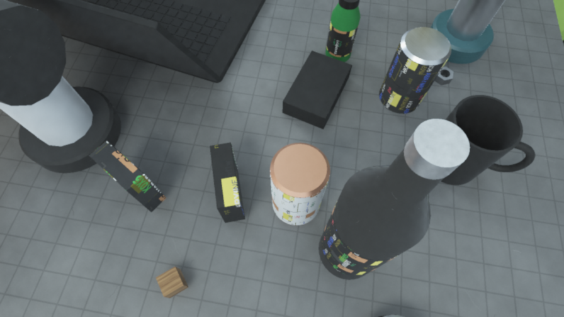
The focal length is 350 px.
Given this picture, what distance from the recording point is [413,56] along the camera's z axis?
44.8cm

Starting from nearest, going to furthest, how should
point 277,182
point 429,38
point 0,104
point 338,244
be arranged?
1. point 338,244
2. point 277,182
3. point 0,104
4. point 429,38

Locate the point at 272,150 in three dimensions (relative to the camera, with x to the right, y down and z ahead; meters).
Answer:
(-0.015, -0.013, 0.525)

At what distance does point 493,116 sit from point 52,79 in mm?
544

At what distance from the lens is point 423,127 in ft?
0.637

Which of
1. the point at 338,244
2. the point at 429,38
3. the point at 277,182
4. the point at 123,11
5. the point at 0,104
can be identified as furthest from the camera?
the point at 123,11

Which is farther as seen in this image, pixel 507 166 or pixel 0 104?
pixel 507 166

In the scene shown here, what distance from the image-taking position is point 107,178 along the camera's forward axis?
0.505 metres

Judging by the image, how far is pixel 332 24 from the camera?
53.7 cm

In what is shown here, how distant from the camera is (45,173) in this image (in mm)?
508

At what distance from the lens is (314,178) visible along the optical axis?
37.4cm

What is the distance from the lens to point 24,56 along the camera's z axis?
35.5 centimetres

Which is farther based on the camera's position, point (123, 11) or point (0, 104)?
point (123, 11)

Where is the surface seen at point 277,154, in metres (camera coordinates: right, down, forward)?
(-0.005, -0.005, 0.388)

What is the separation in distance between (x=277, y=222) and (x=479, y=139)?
31.3cm

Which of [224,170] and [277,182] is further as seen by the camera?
[224,170]

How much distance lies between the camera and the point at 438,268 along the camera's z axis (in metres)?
0.452

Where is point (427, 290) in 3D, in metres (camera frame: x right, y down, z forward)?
(0.184, 0.167, 0.440)

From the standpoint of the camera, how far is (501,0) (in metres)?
0.504

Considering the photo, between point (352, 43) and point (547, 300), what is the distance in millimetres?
443

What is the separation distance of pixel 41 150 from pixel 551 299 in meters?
0.697

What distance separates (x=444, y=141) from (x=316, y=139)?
0.345 metres

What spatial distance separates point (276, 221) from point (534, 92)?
0.472 meters
